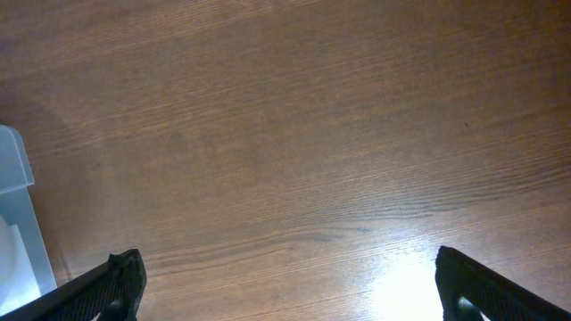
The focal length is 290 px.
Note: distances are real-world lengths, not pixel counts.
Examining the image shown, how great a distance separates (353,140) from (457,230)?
0.550 ft

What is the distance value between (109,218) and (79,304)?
32.0 cm

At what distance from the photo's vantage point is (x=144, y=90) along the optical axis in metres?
0.334

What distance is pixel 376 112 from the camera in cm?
33.7

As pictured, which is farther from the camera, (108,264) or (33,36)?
(33,36)

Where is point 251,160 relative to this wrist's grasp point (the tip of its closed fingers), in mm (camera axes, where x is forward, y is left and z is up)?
(245, 37, 34)

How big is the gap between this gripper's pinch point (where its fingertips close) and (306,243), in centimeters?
26.3

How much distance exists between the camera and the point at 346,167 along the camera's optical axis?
34.1cm

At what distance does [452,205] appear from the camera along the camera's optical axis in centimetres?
34.5

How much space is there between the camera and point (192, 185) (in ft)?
1.122

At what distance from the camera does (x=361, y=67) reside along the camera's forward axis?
333mm

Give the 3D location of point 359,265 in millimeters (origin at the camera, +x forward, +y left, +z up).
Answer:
(350, -92, -128)

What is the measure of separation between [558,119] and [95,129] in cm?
54.4

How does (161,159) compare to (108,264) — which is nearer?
(108,264)

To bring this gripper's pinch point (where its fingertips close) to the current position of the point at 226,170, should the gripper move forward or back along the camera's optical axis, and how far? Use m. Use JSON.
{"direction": "forward", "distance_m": 0.246}

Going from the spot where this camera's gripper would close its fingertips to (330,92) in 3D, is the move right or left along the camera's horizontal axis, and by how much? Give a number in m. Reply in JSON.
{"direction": "right", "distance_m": 0.055}

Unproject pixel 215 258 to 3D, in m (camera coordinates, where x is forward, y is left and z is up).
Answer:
(0.348, 0.081, -0.119)

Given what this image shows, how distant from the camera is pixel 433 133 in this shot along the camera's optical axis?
0.339m

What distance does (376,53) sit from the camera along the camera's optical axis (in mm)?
332

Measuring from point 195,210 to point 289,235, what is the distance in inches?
4.55

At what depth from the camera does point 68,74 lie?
0.332 meters

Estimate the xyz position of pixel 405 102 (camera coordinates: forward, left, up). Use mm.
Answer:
(336, -143, 67)

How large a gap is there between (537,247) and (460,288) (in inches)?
15.11

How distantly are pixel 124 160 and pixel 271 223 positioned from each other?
18.9cm
